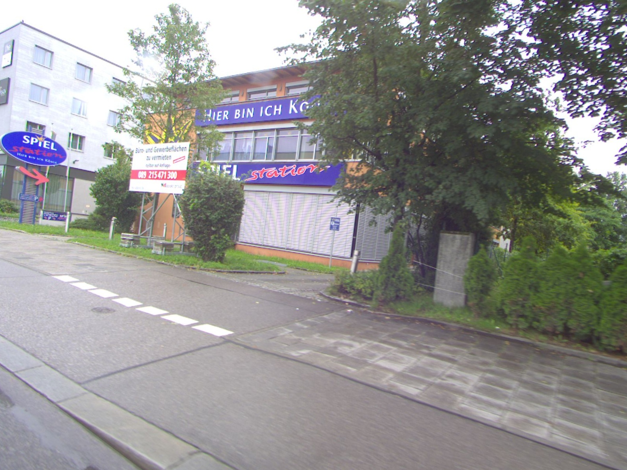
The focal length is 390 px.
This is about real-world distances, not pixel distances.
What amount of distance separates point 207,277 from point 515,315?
662 centimetres

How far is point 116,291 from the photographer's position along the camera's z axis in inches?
275

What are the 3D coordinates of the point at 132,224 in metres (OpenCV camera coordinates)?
(-10.86, -0.60, 23.94)

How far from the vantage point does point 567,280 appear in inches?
208

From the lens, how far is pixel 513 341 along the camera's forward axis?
554cm

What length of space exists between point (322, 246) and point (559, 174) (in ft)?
36.4

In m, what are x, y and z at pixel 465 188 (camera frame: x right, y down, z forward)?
(2.83, -0.82, 7.06)

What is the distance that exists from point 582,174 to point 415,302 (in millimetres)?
5218

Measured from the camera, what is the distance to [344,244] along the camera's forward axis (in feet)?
56.5

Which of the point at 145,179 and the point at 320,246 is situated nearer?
the point at 145,179

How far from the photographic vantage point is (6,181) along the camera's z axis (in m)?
33.6

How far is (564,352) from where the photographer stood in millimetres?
5121

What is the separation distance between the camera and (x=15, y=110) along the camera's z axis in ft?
110

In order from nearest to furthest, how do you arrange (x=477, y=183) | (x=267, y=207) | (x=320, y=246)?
(x=477, y=183)
(x=320, y=246)
(x=267, y=207)

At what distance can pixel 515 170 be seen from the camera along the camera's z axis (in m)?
8.20

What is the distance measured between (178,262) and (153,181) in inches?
135

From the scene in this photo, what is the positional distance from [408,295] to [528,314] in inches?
76.8

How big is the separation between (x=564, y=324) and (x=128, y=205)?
76.8 ft

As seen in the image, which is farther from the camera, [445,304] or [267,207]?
[267,207]

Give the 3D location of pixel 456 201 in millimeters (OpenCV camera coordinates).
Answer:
(2690, -611, 7167)

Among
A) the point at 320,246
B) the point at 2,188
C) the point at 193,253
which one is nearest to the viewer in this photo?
the point at 193,253

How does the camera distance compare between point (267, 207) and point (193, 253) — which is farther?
point (267, 207)

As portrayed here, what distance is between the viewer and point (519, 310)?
18.3 feet
